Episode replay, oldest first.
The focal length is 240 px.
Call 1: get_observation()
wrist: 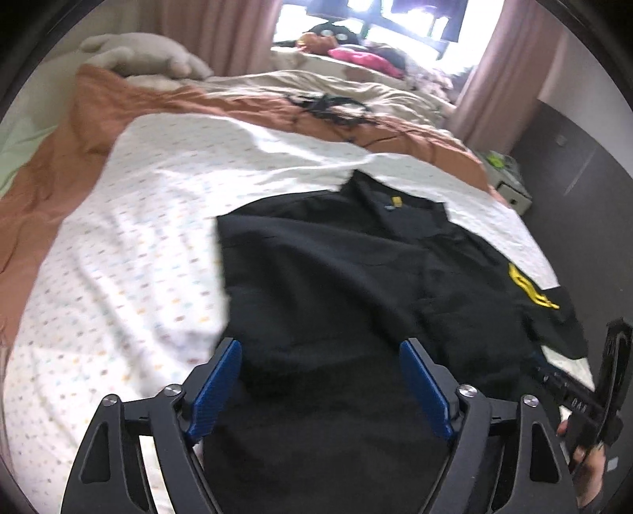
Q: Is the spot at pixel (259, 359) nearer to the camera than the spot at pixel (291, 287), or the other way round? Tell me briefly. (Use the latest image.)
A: Going with the spot at pixel (259, 359).
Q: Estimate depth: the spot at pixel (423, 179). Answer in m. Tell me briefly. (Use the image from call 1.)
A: Its depth is about 0.561m.
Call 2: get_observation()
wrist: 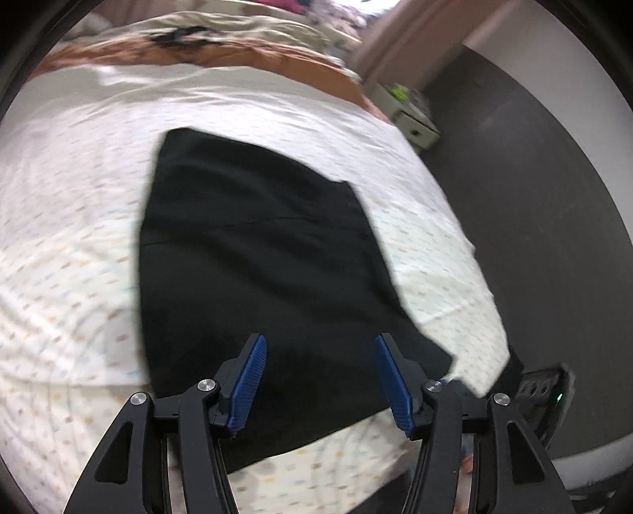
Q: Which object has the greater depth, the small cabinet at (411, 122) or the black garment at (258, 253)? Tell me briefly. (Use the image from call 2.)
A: The small cabinet is the farther one.
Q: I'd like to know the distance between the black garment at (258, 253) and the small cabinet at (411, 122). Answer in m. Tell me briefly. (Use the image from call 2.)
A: About 1.419m apart.
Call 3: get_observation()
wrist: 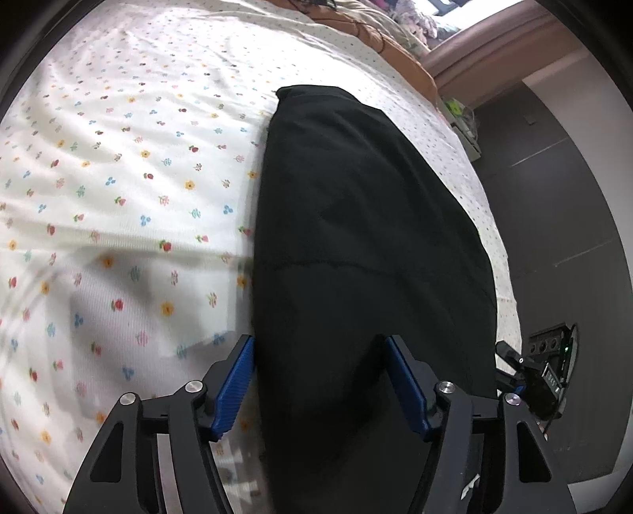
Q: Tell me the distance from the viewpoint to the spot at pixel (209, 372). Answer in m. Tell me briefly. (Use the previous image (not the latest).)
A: Approximately 0.180m.
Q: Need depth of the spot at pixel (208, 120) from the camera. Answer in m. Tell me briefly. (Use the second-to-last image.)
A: 0.345m, roughly.
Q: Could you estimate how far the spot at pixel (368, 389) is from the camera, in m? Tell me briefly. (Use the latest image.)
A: 0.113m or so.
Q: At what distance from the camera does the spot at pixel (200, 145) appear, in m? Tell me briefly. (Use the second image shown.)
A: 0.287m from the camera.
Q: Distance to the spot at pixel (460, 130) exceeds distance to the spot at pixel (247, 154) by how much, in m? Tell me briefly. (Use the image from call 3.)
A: About 0.938m further away.
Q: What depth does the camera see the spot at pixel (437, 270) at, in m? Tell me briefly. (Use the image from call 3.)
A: Approximately 0.173m.
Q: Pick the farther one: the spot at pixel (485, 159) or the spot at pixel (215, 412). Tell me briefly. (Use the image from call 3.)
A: The spot at pixel (485, 159) is deeper.
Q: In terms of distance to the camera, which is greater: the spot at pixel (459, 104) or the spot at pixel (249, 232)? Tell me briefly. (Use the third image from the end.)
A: Farther: the spot at pixel (459, 104)
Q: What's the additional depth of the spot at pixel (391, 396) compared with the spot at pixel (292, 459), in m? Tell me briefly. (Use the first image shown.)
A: About 0.064m.
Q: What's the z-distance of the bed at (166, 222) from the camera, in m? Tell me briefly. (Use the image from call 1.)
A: I'd estimate 0.320m.
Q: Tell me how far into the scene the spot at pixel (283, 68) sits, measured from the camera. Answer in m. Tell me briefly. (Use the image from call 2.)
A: Close to 0.471m.
